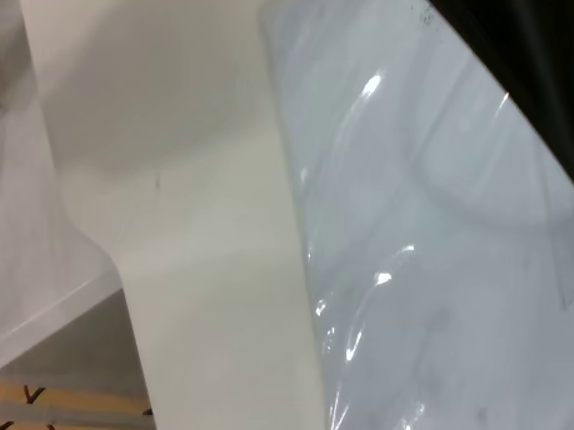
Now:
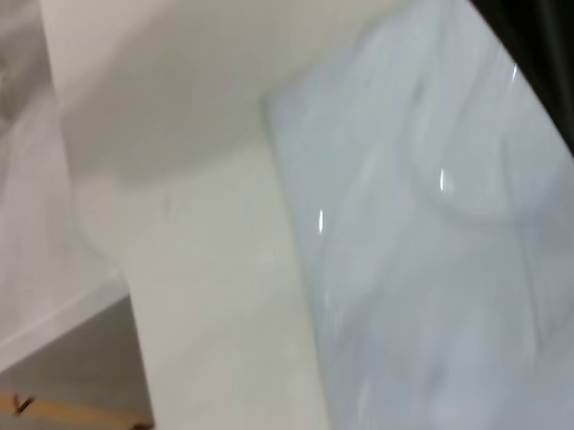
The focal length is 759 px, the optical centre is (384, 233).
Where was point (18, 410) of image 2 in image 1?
[29, 400]
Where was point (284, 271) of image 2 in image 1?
[279, 257]
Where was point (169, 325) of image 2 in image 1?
[163, 318]
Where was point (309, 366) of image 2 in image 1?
[310, 357]
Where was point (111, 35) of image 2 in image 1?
[89, 14]
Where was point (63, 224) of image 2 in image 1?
[60, 212]
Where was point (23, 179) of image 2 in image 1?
[18, 167]
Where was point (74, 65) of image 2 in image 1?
[52, 48]
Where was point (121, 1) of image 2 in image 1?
out of view
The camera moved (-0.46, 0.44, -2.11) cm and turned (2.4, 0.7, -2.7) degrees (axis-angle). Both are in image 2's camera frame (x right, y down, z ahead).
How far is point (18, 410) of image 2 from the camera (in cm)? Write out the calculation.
Match in image 1: (29, 400)
Lens distortion: small
With the camera's turn undone = (29, 400) rotated by (-2.4, -0.7, 2.7) degrees = (6, 417)
Shift in x = 6 - 18 = -12 px
Pixels from centre = 6 - 384 = -378 px
Depth = (focal length * move right - pixels from centre * move ahead) / shift = (759 * (-0.46) - (-378) * (-2.11)) / (-12) = (-349.14 - 797.58) / (-12) = -1146.72 / (-12) = 95.6 cm
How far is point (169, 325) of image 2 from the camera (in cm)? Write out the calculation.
Match in image 1: (163, 318)
Lens distortion: small
With the camera's turn undone = (163, 318) rotated by (-2.4, -0.7, 2.7) degrees = (147, 340)
Shift in x = 147 - 169 = -22 px
Pixels from centre = 147 - 384 = -237 px
Depth = (focal length * move right - pixels from centre * move ahead) / shift = (759 * (-0.46) - (-237) * (-2.11)) / (-22) = (-349.14 - 500.07) / (-22) = -849.21 / (-22) = 38.6 cm
